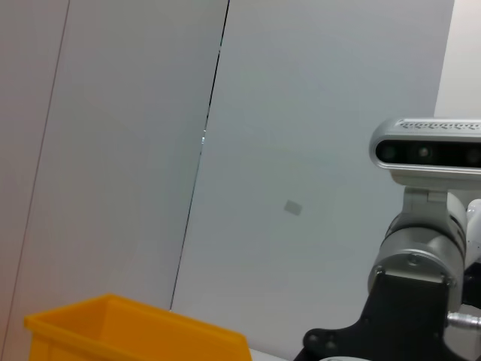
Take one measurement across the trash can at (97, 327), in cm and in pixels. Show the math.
True span: about 20.0 cm
Endpoints: (25, 327), (219, 327)
Span in the image = 219 - 25 = 194 px
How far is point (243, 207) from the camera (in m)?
0.85
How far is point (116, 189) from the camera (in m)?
0.64
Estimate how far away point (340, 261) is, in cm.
79.7
